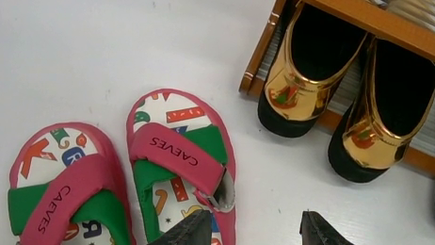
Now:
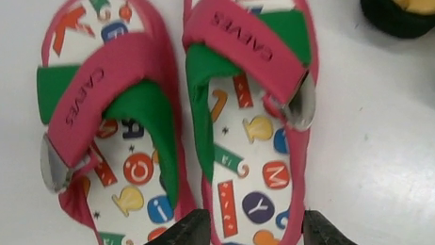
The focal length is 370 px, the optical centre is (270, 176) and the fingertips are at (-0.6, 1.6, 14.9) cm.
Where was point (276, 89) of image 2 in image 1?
[202, 184]
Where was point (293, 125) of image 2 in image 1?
[219, 209]
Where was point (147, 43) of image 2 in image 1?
[101, 162]
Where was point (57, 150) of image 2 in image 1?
out of view
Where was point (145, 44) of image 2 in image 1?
[100, 163]
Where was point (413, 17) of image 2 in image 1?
[295, 123]
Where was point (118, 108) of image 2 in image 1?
[83, 213]
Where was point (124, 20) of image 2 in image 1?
[80, 146]
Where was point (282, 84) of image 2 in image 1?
[207, 180]
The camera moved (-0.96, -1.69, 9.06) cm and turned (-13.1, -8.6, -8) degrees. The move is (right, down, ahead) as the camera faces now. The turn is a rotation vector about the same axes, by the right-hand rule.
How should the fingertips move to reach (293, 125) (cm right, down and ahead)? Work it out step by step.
In image 1: (219, 209)
Lens distortion: small
Without the rotation = (219, 209) rotated by (13.1, 8.6, 8) degrees = (277, 121)
Disparity in x = 277 - 293 = -16 px
Pixels from centre = 277 - 270 = 7 px
Depth = (focal length * move right - pixels from centre * move ahead) / disparity = (370 * (-0.96) - 7 * 9.06) / (-16) = (-355.2 - 63.42) / (-16) = -418.62 / (-16) = 26.2 cm
Right of the camera = (x - centre x) * depth / focal length = (293 - 270) * 26.2 / 370 = 1.6 cm
Down from the camera = (y - centre y) * depth / focal length = (125 - 176) * 26.2 / 370 = -3.6 cm
Offset = (right, down, depth) - fingertips = (1.6, -3.6, 26.2) - (-0.6, 1.6, 14.9) = (2.2, -5.2, 11.3) cm
Between the fingers? no
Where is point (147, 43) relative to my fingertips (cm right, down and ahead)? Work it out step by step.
In image 1: (101, 162)
Lens distortion: small
Without the rotation = (101, 162) rotated by (13.1, 8.6, 8) degrees = (168, 59)
Disparity in x = 168 - 147 = 21 px
Pixels from centre = 168 - 270 = -102 px
Depth = (focal length * move right - pixels from centre * move ahead) / disparity = (370 * (-0.96) - (-102) * 9.06) / 21 = (-355.2 - (-924.12)) / 21 = 568.92 / 21 = 27.1 cm
Right of the camera = (x - centre x) * depth / focal length = (147 - 270) * 27.1 / 370 = -9.0 cm
Down from the camera = (y - centre y) * depth / focal length = (43 - 176) * 27.1 / 370 = -9.7 cm
Offset = (right, down, depth) - fingertips = (-9.0, -9.7, 27.1) - (-0.6, 1.6, 14.9) = (-8.4, -11.3, 12.2) cm
Between the fingers? no
